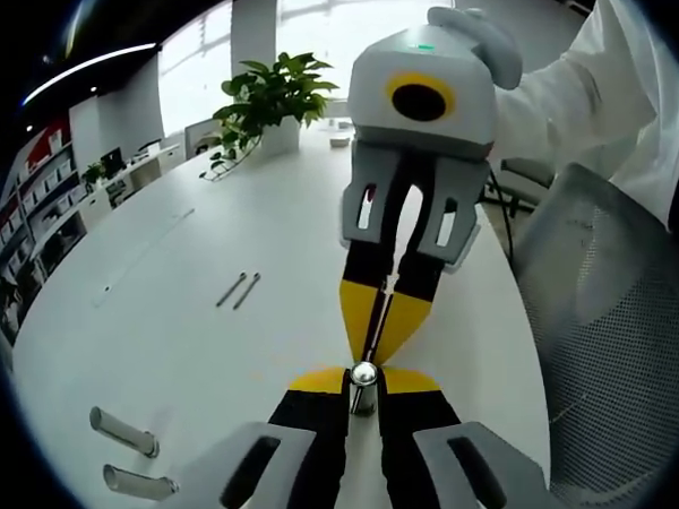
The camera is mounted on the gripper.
Give me the range from the camera to the potted plant seen at <271, 95>.
[1] 125 cm
[2] 60 cm
Answer:
2
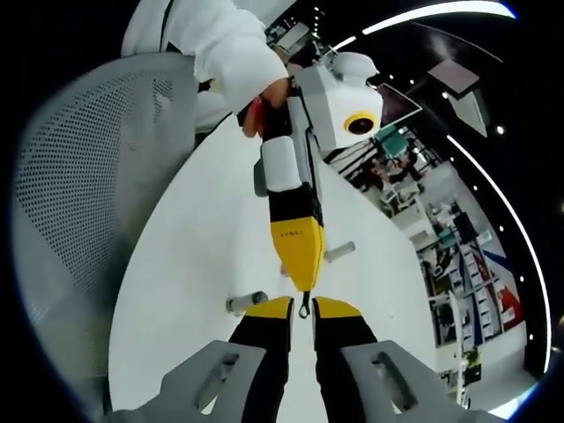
Give me the range from the camera to the point at <136, 170>.
[1] 100 cm
[2] 30 cm
[3] 16 cm
[4] 54 cm
Answer:
3
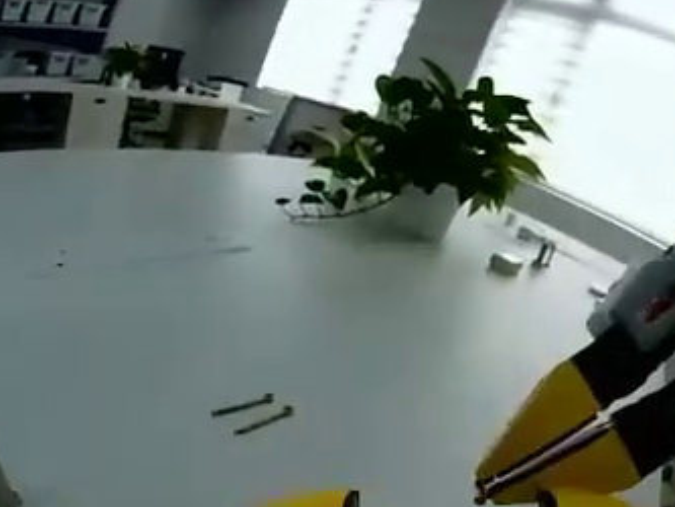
Give me the range from the camera to the spare cotter pins seen at <244, 406>.
[1] 30 cm
[2] 19 cm
Answer:
1
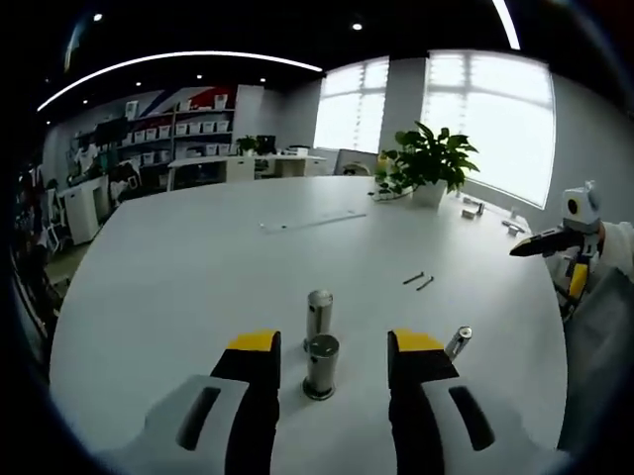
Give me the range from the camera to the fitted pin seen at <458, 341>.
[1] 13 cm
[2] 7 cm
Answer:
1
